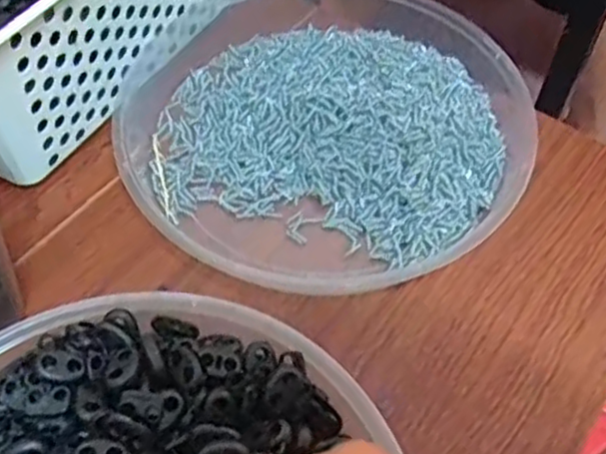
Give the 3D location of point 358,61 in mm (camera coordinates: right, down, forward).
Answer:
(34, -101, 427)

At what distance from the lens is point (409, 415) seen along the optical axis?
0.339m

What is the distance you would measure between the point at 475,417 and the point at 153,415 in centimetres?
15.2

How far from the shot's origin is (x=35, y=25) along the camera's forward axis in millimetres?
335

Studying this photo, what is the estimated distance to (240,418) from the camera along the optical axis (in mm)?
292

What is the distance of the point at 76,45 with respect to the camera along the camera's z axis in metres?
0.371

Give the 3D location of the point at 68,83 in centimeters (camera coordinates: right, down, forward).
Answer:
(-12.7, -7.8, 38.2)

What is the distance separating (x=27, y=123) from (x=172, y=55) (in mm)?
124

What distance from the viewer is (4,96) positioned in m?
0.348

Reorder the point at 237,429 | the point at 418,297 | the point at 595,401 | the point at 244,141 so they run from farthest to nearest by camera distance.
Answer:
1. the point at 244,141
2. the point at 418,297
3. the point at 595,401
4. the point at 237,429

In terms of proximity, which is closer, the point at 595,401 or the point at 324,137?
the point at 595,401

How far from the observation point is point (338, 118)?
1.331 feet

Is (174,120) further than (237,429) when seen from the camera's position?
Yes

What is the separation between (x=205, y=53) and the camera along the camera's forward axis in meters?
0.472

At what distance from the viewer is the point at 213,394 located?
293 mm

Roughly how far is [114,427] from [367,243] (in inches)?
6.69

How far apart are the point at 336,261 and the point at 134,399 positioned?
0.139 meters

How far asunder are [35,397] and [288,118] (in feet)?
0.679

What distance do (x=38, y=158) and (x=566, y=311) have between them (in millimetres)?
298

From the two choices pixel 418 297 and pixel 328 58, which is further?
pixel 328 58

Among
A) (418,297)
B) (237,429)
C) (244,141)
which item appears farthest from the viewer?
(244,141)

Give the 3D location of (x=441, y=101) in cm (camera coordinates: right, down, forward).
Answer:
(8.2, -7.4, 41.5)

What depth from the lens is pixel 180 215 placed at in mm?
397
